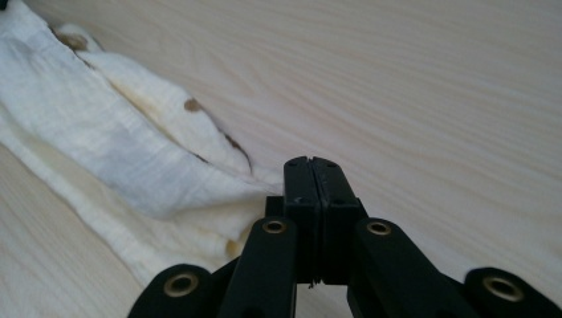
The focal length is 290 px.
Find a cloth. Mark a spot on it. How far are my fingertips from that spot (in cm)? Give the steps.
Where the fingertips would meet: pixel (303, 175), depth ≈ 11.2 cm
Cloth: pixel (114, 135), depth ≈ 17.0 cm
Ahead = object depth − fingertip depth = 17.0 − 11.2 = 5.8 cm
Right of the fingertips ≈ -10.7 cm
Down from the fingertips ≈ -2.0 cm
Total distance = √(ahead² + right² + down²) = √(5.8² + (-10.7)² + (-2.0)²) = 12.3 cm
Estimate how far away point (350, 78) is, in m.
0.228
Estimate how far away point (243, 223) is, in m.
0.142
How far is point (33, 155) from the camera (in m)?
0.184
